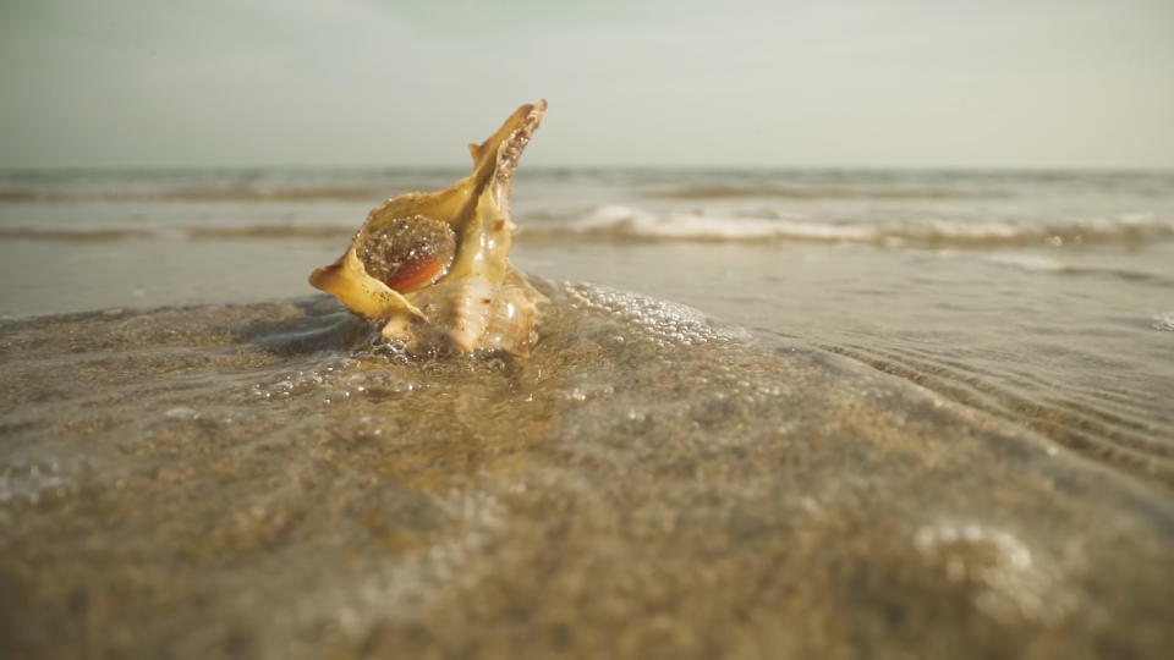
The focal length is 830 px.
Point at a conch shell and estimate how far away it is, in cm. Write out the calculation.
Position in the image: (446, 258)
Edge pixels: (385, 336), (544, 102)
Size in pixels = √((544 − 385)² + (336 − 102)²) = 283 px
True size ≈ 8.0 cm
Distance from the camera = focal length × true size / size in pixels = 830 × 8.0 / 283 = 23.5 cm
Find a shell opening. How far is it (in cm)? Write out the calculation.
Position in the image: (407, 252)
Edge pixels: (360, 260), (455, 243)
Size in pixels = √((455 − 360)² + (260 − 243)²) = 97 px
True size ≈ 2.8 cm
Distance from the camera = focal length × true size / size in pixels = 830 × 2.8 / 97 = 24.0 cm
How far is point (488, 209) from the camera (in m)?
0.236
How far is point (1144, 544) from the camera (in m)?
0.121
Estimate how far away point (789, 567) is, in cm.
12.0
